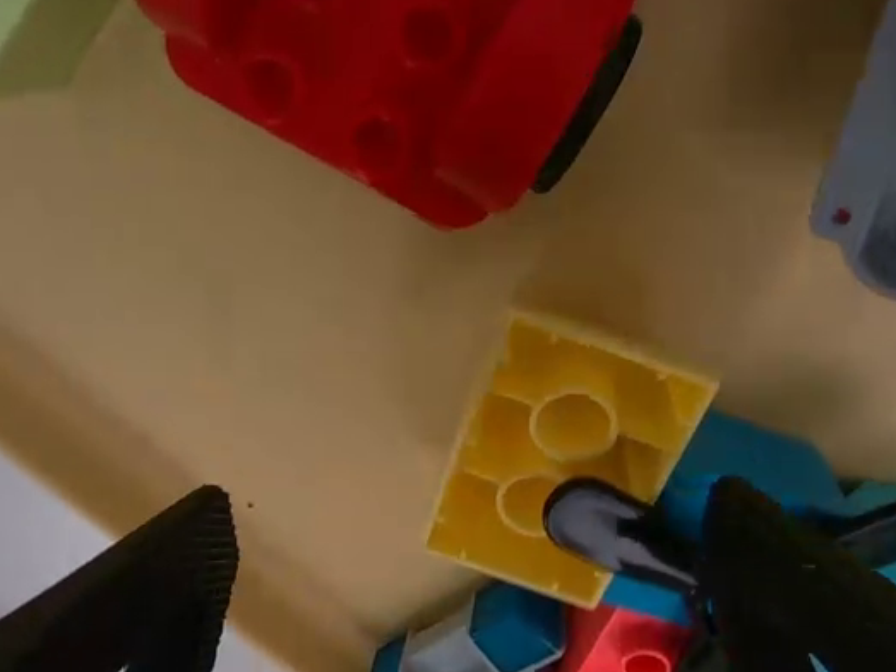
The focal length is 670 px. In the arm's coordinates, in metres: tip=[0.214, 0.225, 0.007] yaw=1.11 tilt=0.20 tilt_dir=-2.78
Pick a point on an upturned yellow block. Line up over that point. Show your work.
Upturned yellow block: at (487, 484)
Spot straight below the gripper: (482, 461)
Error right in the picture ≈ 0.000 m
Error up in the picture ≈ -0.008 m
Picture right, in the arm's axes = (cos(yaw), sin(yaw)) = (cos(1.11), sin(1.11)) = (0.445, 0.896)
Picture up, in the arm's axes = (-sin(yaw), cos(yaw)) = (-0.896, 0.445)
Move = error right × picture right + error up × picture up = 0.000 × (0.445, 0.896) + (-0.008) × (-0.896, 0.445) = (0.007, -0.004) m
New position = tip + move = (0.214, 0.225) + (0.007, -0.004) = (0.221, 0.221) m
Length of the move = √(0.007² + (-0.004)²) = 0.008 m
Lined up before moving (within 0.02 m)? 0.008 < 0.02, so yes
